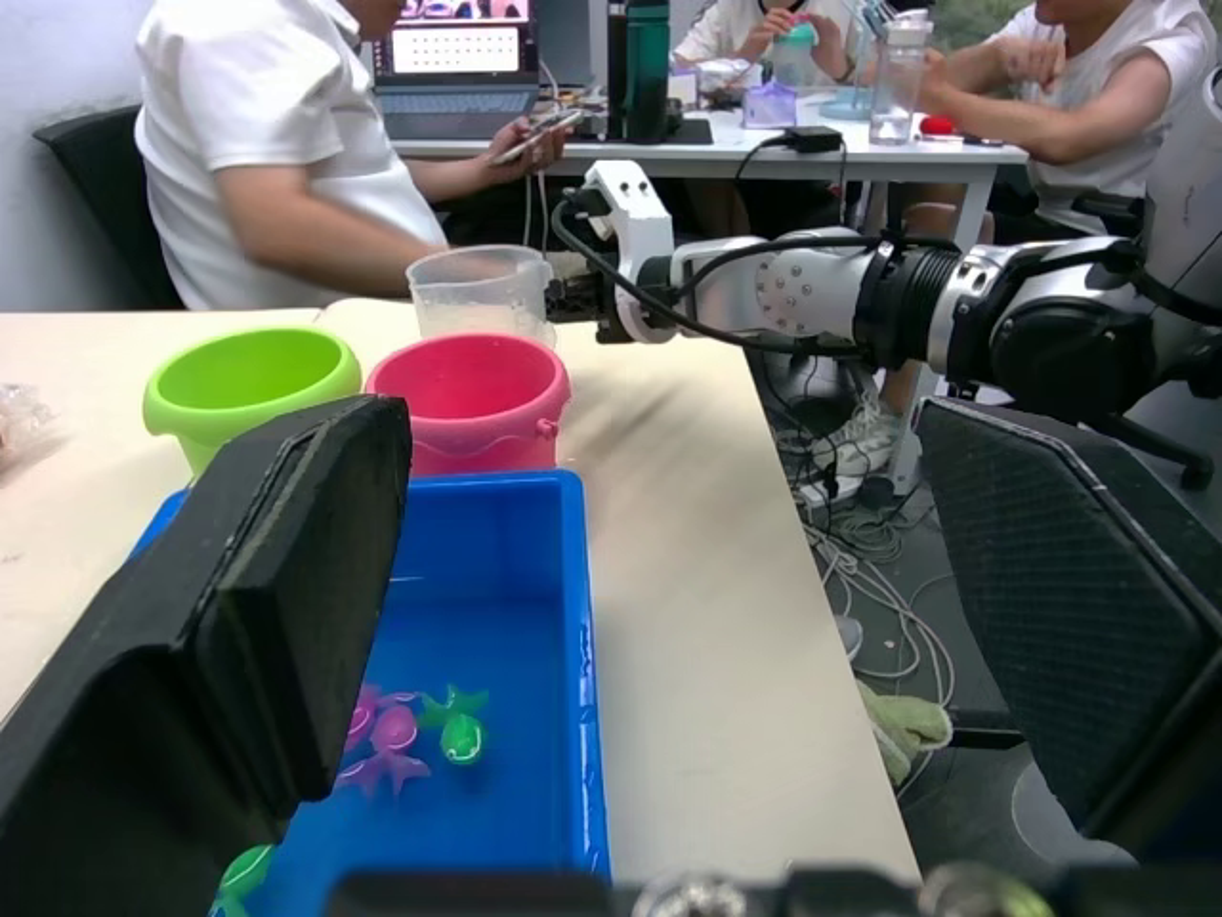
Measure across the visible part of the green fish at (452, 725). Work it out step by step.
Physical size ≈ 2.6 cm
Opposite edges: (418, 723), (483, 728)
Size in the image = √((483 − 418)² + (728 − 723)²) = 65 px
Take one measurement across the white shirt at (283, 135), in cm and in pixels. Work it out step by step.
Physical size ≈ 26.6 cm
Opposite edges: (149, 191), (371, 99)
Size in the image = √((371 − 149)² + (191 − 99)²) = 240 px
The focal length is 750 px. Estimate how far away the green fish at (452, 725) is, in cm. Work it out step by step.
Distance = focal length × physical size / size in the image = 750 × 2.6 / 65 = 30.0 cm
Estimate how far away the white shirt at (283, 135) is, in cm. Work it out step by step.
Distance = focal length × physical size / size in the image = 750 × 26.6 / 240 = 83.1 cm
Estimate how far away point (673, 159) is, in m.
1.096
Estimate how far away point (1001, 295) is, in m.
0.319
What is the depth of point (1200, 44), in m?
1.032
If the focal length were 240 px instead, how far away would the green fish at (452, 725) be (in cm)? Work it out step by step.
Distance = focal length × physical size / size in the image = 240 × 2.6 / 65 = 9.6 cm
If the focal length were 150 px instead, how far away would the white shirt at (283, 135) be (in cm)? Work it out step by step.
Distance = focal length × physical size / size in the image = 150 × 26.6 / 240 = 16.6 cm
